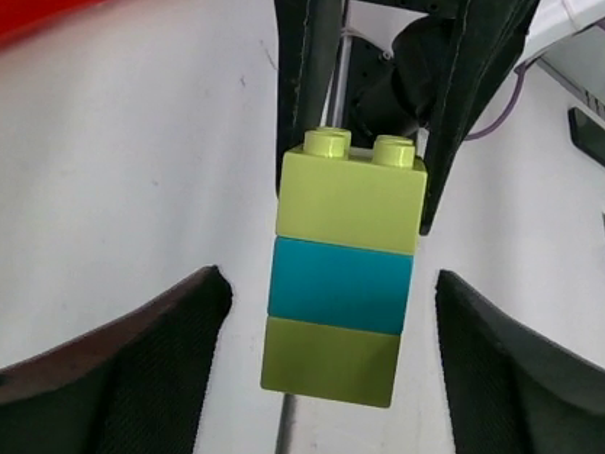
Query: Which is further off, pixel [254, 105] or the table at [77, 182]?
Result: Pixel [254, 105]
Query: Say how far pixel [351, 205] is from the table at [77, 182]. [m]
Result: About 0.320m
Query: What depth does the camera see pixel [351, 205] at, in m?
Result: About 0.121m
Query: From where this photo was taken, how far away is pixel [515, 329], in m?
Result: About 0.104m
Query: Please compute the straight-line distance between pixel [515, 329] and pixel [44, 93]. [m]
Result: About 0.387m
